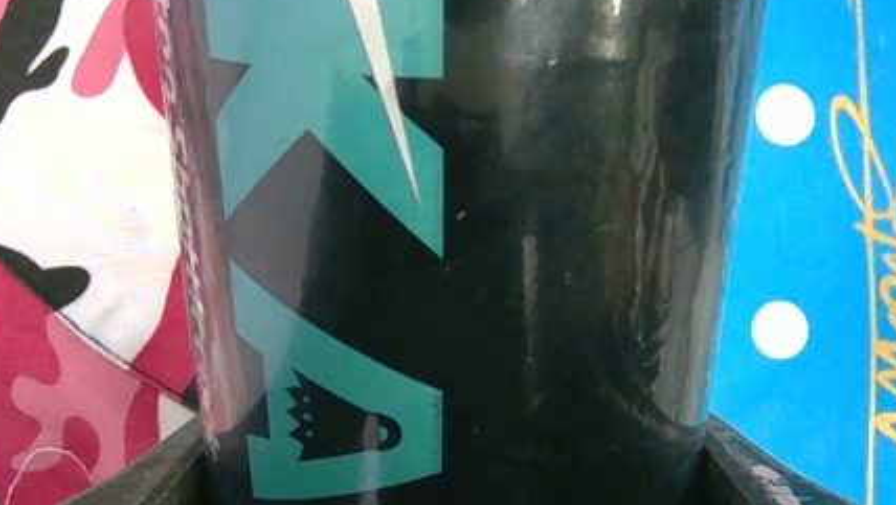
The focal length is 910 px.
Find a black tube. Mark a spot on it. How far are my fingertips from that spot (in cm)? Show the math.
Where the fingertips would meet: pixel (456, 420), depth ≈ 14.9 cm
Black tube: pixel (457, 239), depth ≈ 8.1 cm
Forward = object depth - fingertip depth = 8.1 - 14.9 = -6.8 cm
Right of the fingertips ≈ 0.1 cm
Down from the fingertips ≈ -2.5 cm
Straight-line distance = √(forward² + right² + down²) = √((-6.8)² + 0.1² + (-2.5)²) = 7.2 cm
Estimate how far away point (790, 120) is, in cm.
28.0
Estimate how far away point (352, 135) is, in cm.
7.8
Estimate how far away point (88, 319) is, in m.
0.23
